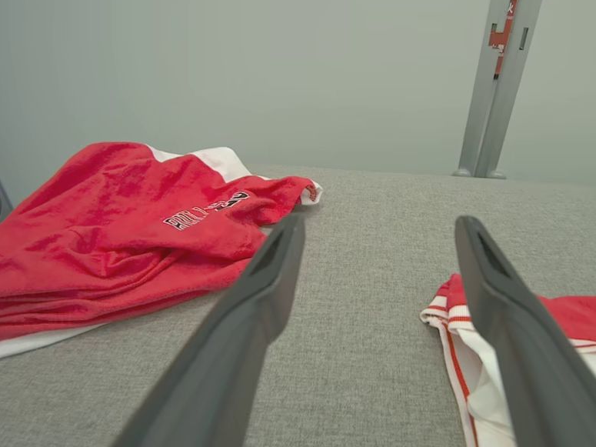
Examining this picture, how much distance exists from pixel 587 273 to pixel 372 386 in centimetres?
18.8

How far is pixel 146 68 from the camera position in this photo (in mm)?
695

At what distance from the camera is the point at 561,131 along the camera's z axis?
1.994ft

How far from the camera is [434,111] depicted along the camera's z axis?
63.9 cm

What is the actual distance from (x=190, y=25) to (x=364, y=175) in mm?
441

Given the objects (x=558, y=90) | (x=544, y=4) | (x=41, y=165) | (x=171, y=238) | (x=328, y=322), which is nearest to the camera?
(x=328, y=322)

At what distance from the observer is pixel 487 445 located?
16.5 centimetres

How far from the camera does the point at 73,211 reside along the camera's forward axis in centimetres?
31.2

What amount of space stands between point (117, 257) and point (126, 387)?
0.083 metres

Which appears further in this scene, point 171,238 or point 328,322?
point 171,238

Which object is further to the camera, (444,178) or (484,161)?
(484,161)

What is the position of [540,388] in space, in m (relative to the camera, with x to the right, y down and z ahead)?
(0.040, 0.028, 0.056)

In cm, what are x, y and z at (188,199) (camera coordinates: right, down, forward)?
(-9.5, -2.2, 35.7)

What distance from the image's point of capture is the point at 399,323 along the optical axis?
22.6cm

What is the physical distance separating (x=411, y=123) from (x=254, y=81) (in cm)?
29.1

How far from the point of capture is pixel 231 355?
0.237ft

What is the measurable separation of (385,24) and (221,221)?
482 mm

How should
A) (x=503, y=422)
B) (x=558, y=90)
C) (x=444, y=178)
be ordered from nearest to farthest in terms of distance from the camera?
(x=503, y=422) → (x=444, y=178) → (x=558, y=90)

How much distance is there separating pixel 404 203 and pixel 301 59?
403 millimetres

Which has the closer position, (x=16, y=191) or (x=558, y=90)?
(x=558, y=90)

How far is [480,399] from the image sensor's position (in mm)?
181

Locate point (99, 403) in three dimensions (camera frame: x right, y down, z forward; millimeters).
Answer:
(-98, 91, 209)

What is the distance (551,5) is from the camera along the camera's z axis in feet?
1.671
